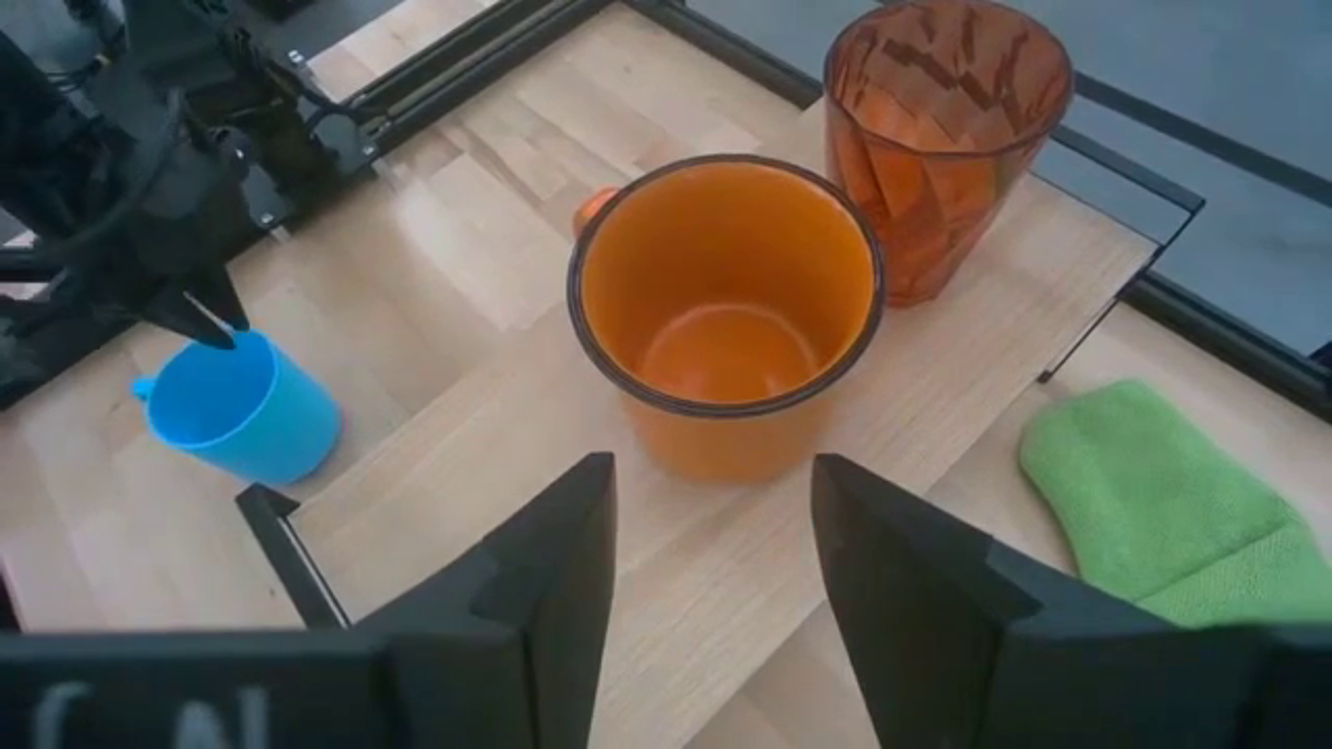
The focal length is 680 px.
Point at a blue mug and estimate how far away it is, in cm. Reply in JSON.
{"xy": [246, 433], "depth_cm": 42.1}
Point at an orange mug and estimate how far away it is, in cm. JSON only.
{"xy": [729, 267], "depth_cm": 30.6}
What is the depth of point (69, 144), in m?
0.32
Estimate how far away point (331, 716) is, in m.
0.04
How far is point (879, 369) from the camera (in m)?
0.33
